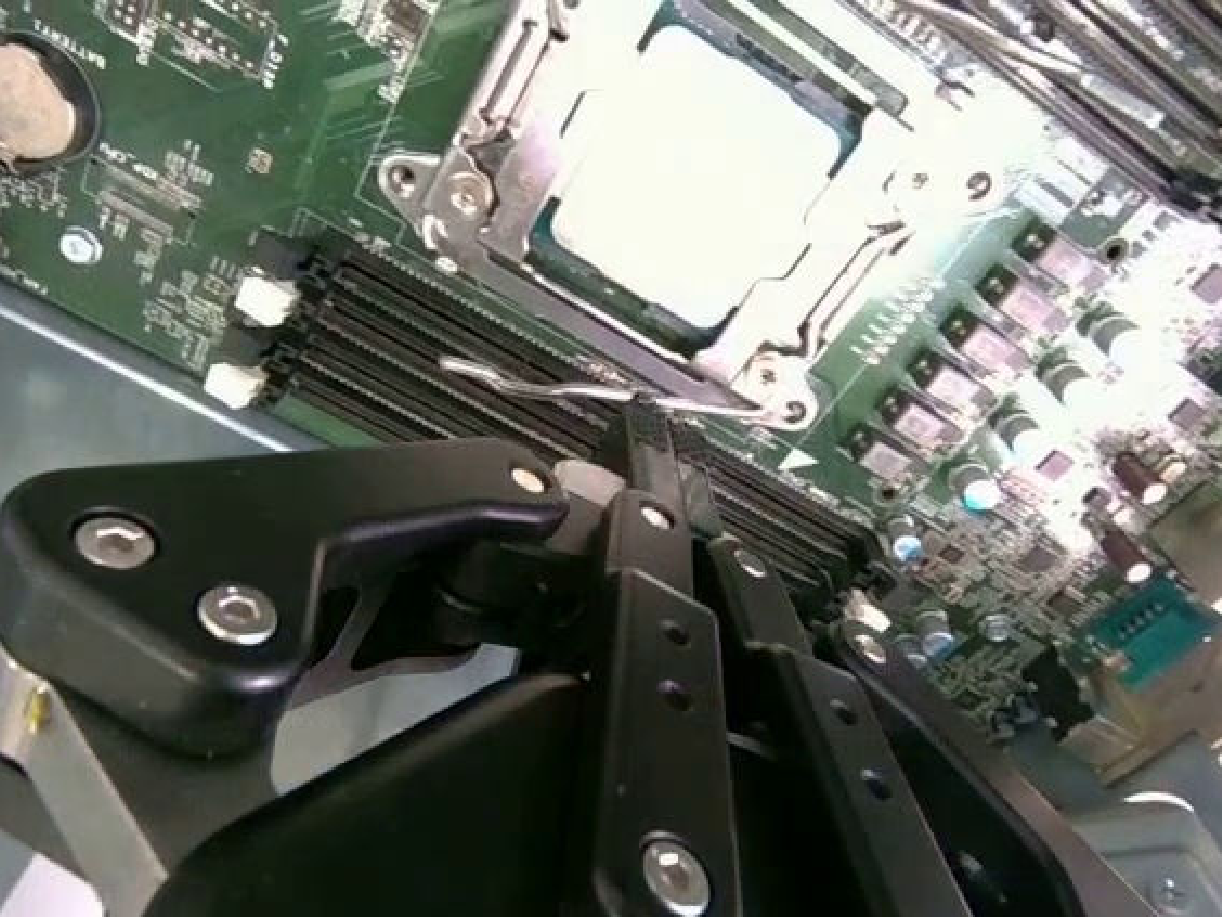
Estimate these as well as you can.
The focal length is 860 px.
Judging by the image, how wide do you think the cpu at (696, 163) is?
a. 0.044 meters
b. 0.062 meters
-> a.
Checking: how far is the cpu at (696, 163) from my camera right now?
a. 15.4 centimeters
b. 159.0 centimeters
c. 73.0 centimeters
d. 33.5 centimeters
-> a.
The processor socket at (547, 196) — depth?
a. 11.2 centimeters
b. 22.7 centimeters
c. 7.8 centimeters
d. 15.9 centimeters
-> d.
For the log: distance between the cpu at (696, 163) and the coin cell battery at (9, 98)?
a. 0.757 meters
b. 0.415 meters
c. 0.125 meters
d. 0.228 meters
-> c.
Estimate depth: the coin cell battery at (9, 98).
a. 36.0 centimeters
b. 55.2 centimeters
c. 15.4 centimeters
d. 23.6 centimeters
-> c.
